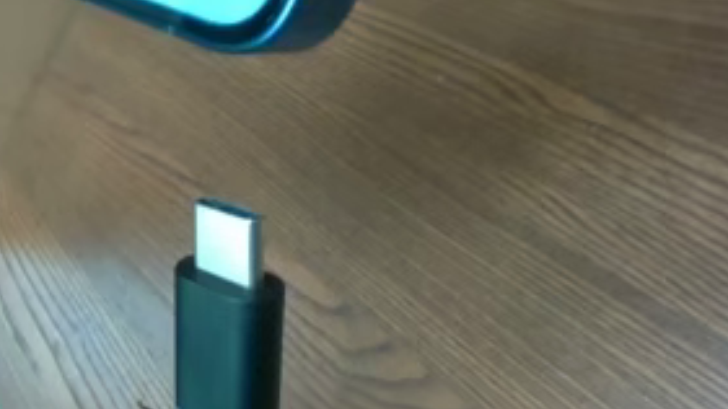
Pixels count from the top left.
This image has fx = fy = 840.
If you stretched a string from the point at (174, 187) straight to the point at (545, 324), how long would it be?
=> 30.6 cm
Checking: how far is the point at (154, 71) from the point at (353, 265)?
=> 28.2 cm
Is it the case that the point at (154, 71) lies farther from the camera than the point at (353, 265)?
=> Yes
What distance separates the point at (174, 187) from the camera?
=> 61.2 cm
Let me know the depth of the point at (343, 342).
=> 48.3 cm
